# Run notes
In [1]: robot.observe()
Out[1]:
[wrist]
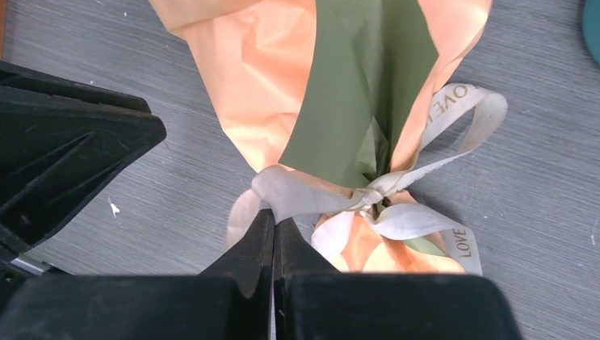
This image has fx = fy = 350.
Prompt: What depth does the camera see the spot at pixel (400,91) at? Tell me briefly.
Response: 20.3 cm.

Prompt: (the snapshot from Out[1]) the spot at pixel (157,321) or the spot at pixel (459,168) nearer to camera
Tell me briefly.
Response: The spot at pixel (157,321), by the look of it.

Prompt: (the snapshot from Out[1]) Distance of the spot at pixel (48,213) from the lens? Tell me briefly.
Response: Depth: 13.8 cm.

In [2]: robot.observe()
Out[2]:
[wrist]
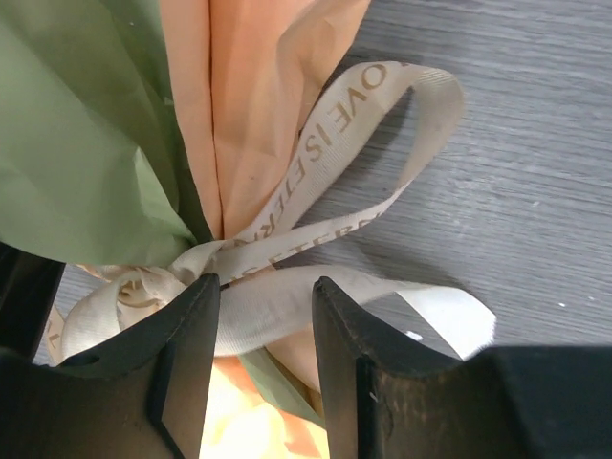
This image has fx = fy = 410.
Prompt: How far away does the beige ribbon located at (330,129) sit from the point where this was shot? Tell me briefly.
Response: The beige ribbon located at (330,129) sits about 15.2 cm away.

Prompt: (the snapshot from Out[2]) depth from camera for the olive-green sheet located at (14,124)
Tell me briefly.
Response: Depth: 9.0 cm.

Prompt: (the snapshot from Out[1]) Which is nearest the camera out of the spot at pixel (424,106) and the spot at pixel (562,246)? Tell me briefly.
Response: The spot at pixel (424,106) is the nearer one.

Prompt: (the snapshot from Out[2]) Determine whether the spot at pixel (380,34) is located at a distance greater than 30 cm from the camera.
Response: No.

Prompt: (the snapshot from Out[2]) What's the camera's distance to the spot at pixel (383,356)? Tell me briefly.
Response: Its depth is about 7.7 cm.

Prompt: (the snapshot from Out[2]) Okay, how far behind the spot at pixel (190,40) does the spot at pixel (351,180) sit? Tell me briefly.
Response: It's 5.0 cm deeper.

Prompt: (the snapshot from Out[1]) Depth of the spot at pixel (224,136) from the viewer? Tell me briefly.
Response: 31.3 cm, roughly.

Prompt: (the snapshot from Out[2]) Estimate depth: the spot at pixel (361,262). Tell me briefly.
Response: The depth is 19.4 cm.

